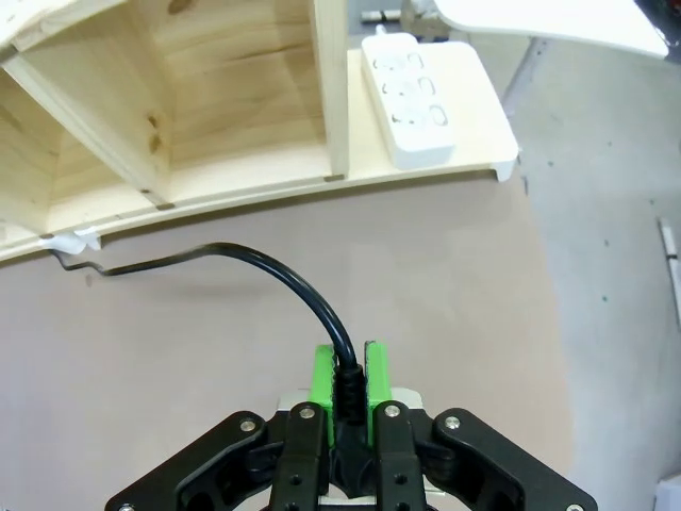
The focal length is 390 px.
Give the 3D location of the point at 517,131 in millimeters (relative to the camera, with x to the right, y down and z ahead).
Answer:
(765, -574, 1485)

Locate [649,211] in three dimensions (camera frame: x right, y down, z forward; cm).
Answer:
(145.0, -24.7, 138.7)

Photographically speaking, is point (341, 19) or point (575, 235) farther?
point (575, 235)

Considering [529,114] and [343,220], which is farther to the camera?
[529,114]

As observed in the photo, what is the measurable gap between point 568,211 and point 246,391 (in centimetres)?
148.2

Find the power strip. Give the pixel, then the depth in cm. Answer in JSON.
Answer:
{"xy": [417, 101], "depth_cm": 39.0}

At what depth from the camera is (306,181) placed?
0.400 m

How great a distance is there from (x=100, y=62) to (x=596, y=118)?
2006 millimetres

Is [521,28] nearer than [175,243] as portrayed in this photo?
No

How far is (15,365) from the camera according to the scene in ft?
1.354

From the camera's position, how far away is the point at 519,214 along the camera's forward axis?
0.452 metres

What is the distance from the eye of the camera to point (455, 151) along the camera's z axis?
0.416m

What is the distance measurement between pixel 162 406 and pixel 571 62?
7.402 feet

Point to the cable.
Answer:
(279, 272)

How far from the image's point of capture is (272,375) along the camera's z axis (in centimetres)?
41.0

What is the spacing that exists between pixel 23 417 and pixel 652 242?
7.035 ft

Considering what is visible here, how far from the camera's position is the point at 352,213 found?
1.490ft

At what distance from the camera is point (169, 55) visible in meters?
0.379

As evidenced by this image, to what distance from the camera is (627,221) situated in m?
1.375
